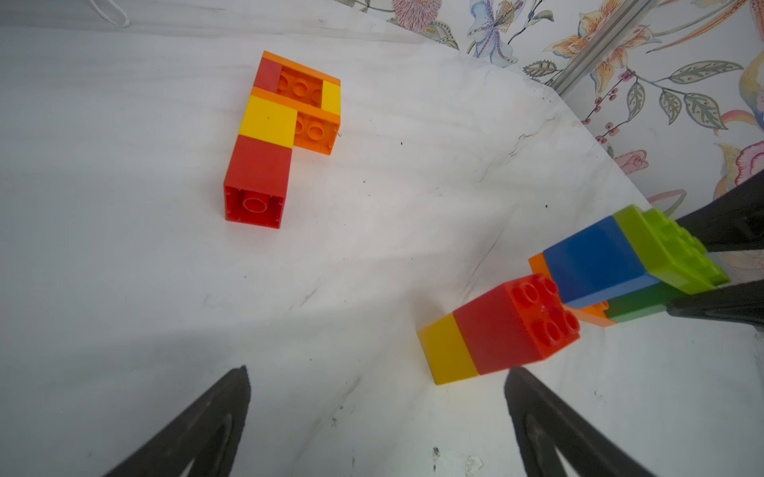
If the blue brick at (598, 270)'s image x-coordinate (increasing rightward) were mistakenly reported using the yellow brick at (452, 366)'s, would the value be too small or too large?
too small
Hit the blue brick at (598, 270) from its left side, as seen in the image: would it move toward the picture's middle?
no
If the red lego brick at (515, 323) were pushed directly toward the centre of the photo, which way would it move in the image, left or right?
left
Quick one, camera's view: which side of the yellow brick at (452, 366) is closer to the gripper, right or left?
left
